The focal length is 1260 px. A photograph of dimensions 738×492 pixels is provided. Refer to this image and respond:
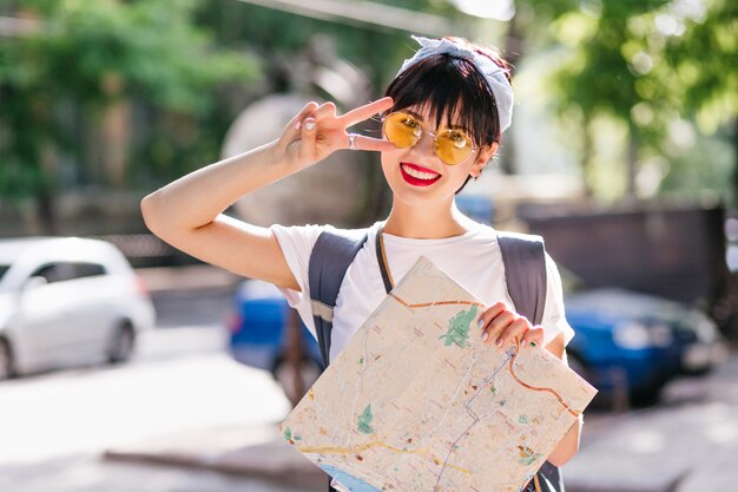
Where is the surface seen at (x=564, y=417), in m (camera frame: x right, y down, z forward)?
(0.35, 0.30, 2.23)

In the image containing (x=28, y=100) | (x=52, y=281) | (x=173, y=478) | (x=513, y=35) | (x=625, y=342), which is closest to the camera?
(x=173, y=478)

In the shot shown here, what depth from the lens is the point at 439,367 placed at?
2215 mm

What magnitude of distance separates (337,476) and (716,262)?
14539 mm

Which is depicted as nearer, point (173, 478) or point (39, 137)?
point (173, 478)

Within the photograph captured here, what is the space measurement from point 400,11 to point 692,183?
49.4ft

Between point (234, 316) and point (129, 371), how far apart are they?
3776 mm

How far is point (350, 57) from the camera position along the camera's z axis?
3266cm

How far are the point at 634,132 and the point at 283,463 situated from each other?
7879mm

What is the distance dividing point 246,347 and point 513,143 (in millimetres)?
35011

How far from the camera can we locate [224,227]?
97.6 inches

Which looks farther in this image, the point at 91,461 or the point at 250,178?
the point at 91,461

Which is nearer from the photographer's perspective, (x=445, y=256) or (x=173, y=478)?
(x=445, y=256)

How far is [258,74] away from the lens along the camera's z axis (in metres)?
26.6

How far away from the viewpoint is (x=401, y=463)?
2213 mm

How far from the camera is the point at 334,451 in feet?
7.26

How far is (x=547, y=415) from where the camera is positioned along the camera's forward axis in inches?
87.5

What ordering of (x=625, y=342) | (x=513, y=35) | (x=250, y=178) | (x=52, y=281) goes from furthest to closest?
(x=513, y=35) > (x=52, y=281) > (x=625, y=342) > (x=250, y=178)

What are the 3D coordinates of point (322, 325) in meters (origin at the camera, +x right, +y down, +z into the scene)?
(-0.09, 0.16, 2.49)

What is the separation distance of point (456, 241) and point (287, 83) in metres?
7.41

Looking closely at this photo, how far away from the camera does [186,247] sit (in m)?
2.49

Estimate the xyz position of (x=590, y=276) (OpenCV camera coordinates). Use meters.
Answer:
(2.71, 0.38, 15.37)

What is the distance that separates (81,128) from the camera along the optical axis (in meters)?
31.4
